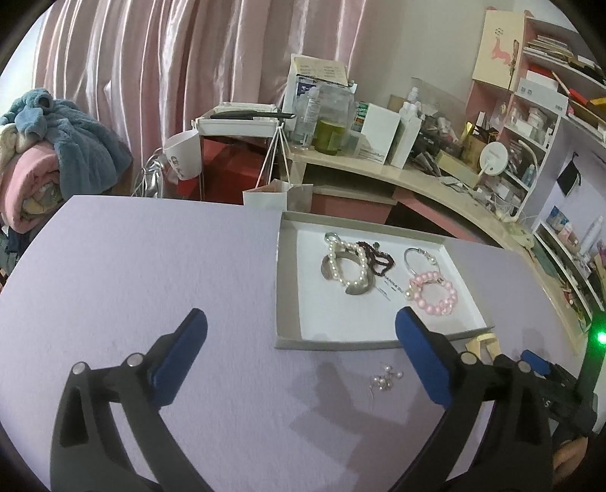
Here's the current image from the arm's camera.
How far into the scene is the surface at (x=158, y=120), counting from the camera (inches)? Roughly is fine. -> 29
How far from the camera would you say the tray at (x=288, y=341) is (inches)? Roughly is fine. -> 7
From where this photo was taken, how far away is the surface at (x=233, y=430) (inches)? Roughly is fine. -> 5
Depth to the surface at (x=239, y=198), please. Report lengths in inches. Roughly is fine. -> 25
